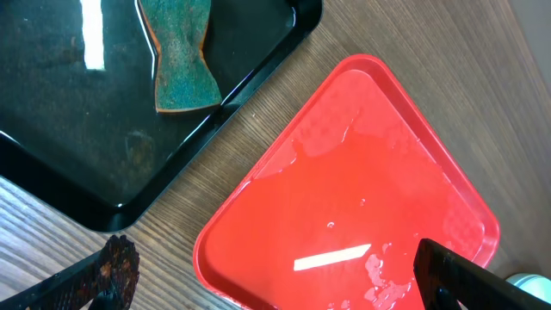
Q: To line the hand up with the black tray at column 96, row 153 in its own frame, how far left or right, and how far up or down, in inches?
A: left by 5.9 inches, down by 1.1 inches
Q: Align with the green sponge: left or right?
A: left
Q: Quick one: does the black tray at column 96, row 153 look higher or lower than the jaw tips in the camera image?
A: higher
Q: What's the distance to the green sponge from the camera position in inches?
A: 8.3 inches
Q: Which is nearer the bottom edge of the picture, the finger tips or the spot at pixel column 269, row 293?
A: the spot at pixel column 269, row 293
